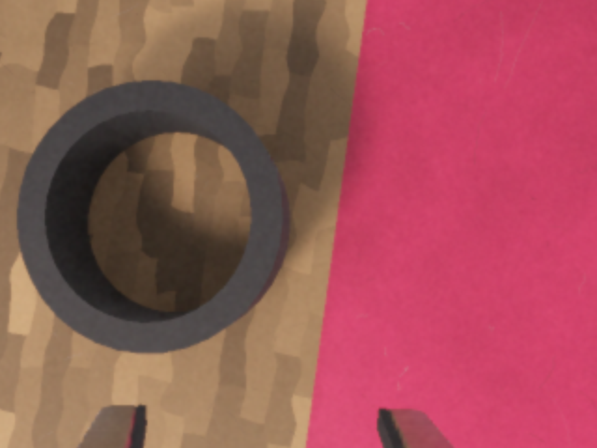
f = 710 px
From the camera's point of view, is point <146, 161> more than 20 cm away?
yep
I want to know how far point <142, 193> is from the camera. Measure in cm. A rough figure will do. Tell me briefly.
Point <142, 193> sits about 30 cm away.
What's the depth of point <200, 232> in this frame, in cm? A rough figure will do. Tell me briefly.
Close to 30 cm.
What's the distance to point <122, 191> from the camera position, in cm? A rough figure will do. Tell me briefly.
It's roughly 30 cm from the lens.
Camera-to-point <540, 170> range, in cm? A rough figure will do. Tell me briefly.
Approximately 29 cm.
